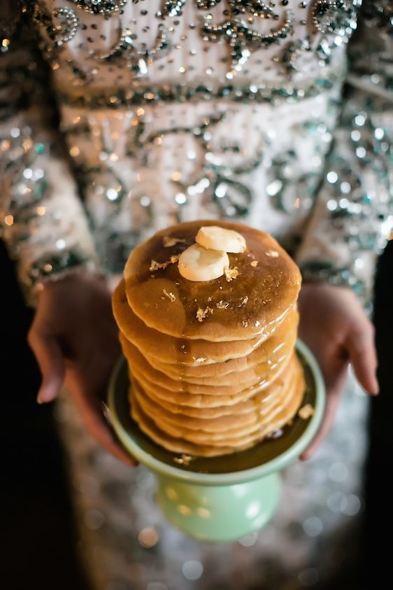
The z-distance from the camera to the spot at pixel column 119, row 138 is 26.7 in.
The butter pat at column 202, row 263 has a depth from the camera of 20.4 in.
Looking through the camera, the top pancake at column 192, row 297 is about 20.4 in away.
